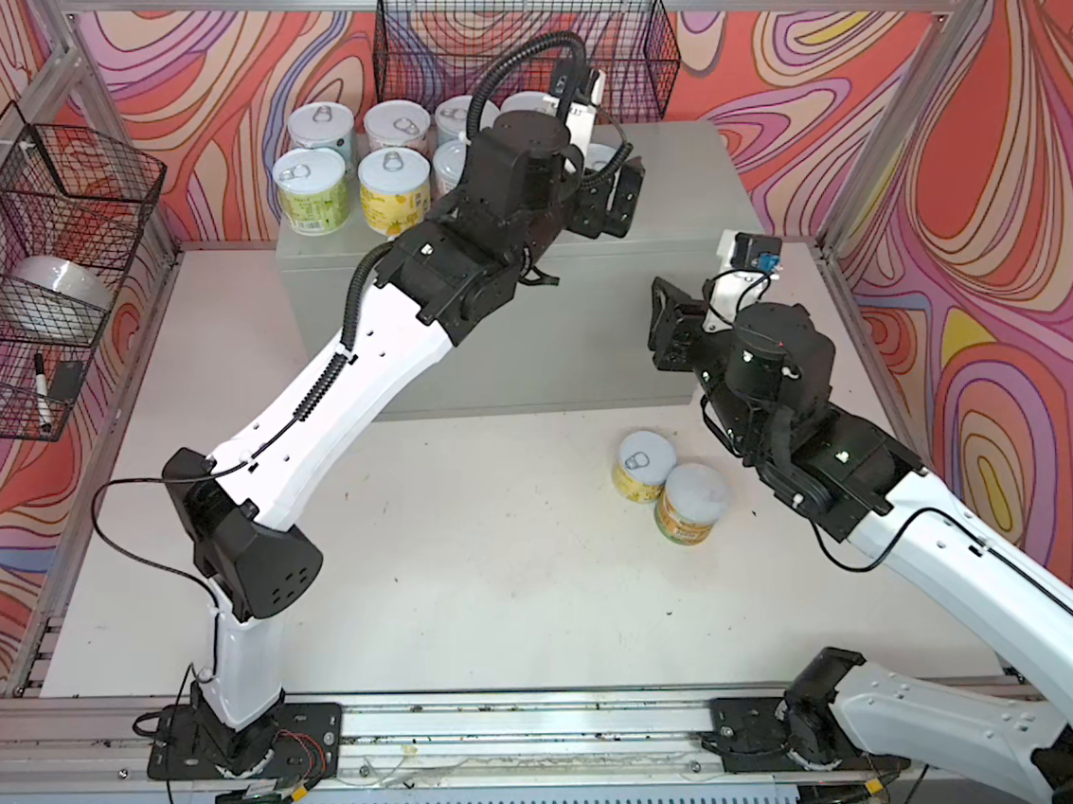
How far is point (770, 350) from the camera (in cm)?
49.9
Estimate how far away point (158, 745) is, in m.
0.737
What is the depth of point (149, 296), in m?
1.215
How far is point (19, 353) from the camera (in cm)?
76.0
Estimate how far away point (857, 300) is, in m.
1.232
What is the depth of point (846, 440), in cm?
52.0
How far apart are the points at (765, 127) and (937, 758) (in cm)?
86.8
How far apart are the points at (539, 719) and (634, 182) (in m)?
0.593
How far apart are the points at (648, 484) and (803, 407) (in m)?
0.409
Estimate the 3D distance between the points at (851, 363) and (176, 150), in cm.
112.6
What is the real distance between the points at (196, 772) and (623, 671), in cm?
47.4
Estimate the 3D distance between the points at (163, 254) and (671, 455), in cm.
92.7
